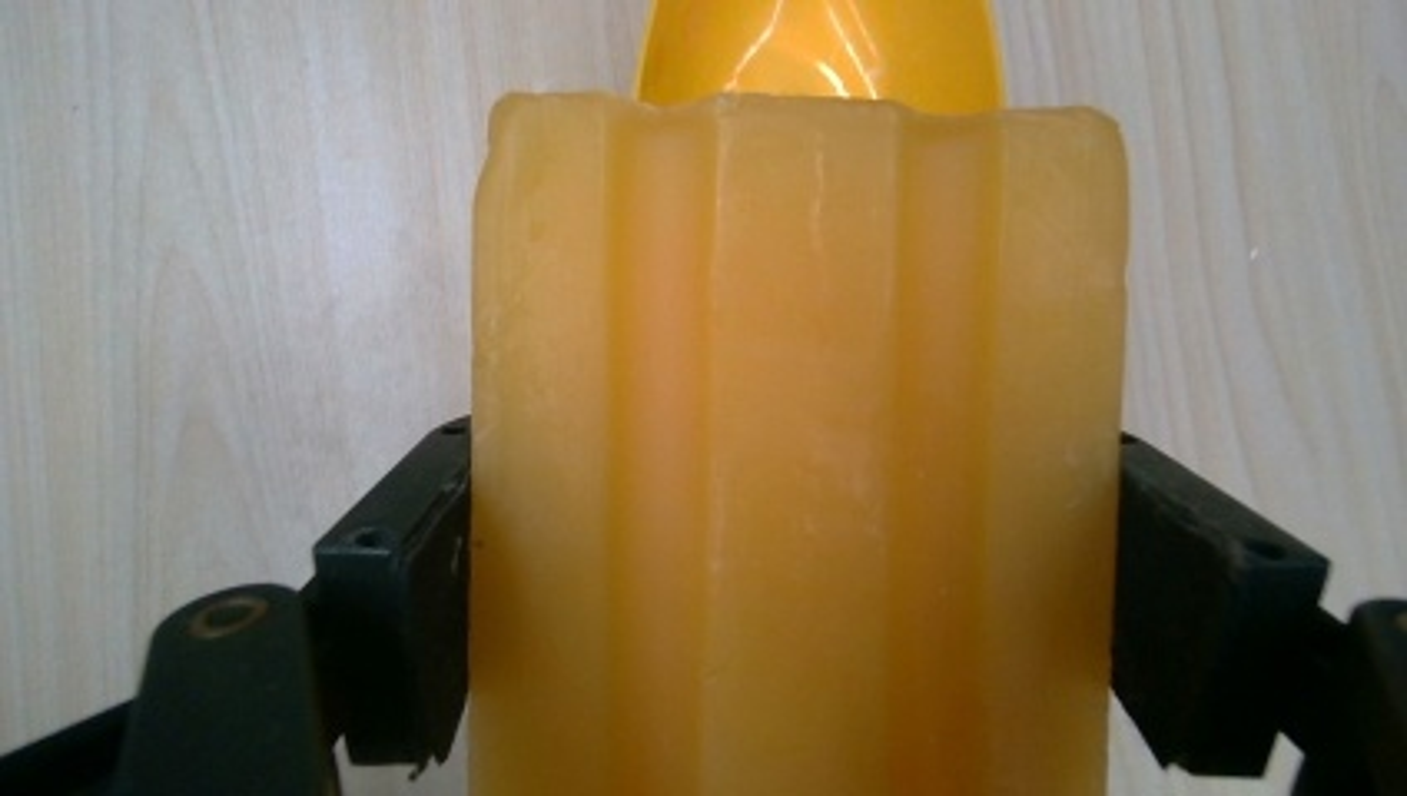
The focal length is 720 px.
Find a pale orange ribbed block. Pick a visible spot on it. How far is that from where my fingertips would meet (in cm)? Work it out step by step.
Where the fingertips would meet: pixel (759, 439), depth ≈ 11.2 cm
Pale orange ribbed block: pixel (798, 449), depth ≈ 7.2 cm
Ahead = object depth − fingertip depth = 7.2 − 11.2 = -4.0 cm
Right of the fingertips ≈ 0.1 cm
Down from the fingertips ≈ -0.1 cm
Total distance = √(ahead² + right² + down²) = √((-4.0)² + 0.1² + (-0.1)²) = 4.0 cm
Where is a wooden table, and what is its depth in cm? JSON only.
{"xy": [233, 250], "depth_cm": 18.8}
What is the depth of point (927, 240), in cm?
7.3
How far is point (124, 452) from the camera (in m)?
0.183
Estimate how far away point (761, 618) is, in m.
0.072
